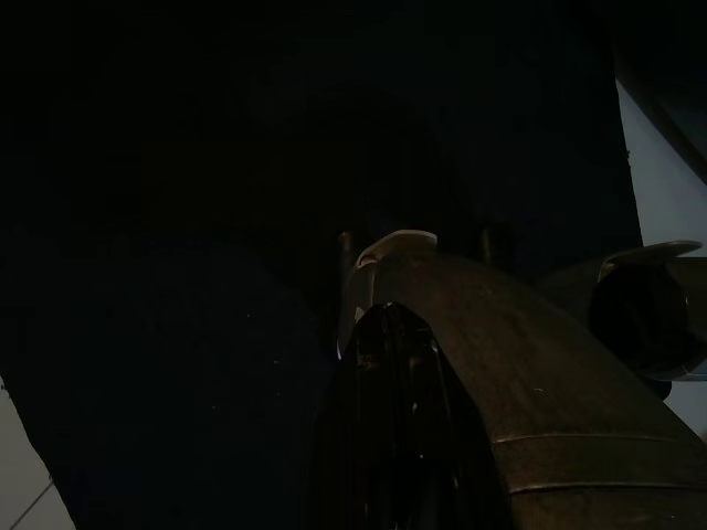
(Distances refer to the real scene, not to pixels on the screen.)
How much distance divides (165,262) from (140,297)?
0.054 m

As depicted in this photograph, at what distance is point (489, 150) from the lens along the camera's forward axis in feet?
2.110

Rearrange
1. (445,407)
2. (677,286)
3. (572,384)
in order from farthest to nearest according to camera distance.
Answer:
(677,286)
(572,384)
(445,407)

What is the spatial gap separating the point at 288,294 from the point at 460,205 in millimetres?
271

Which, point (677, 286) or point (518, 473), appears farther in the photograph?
point (677, 286)

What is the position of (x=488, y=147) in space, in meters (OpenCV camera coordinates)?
(0.197, -0.172, 0.642)

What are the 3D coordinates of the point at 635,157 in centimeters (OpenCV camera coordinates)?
(57.4, -22.1, 89.0)

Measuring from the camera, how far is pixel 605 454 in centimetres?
10.0

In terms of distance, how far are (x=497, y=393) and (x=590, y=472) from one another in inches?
1.00

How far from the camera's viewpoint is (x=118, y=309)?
0.558 metres

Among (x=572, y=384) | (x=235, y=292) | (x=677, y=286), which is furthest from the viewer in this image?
(x=235, y=292)

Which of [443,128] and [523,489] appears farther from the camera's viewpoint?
[443,128]

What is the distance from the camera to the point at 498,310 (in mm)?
141

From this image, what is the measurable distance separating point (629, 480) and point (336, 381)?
68 millimetres

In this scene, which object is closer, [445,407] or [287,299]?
[445,407]

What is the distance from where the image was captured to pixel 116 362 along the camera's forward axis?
55.7cm

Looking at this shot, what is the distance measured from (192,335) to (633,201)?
70.8cm

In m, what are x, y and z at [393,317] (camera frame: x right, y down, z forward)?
(0.009, 0.012, 0.101)

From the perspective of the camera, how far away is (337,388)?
0.086 meters

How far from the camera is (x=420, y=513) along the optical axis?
0.220 feet

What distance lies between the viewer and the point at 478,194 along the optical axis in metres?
0.637

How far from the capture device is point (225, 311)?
0.579 m
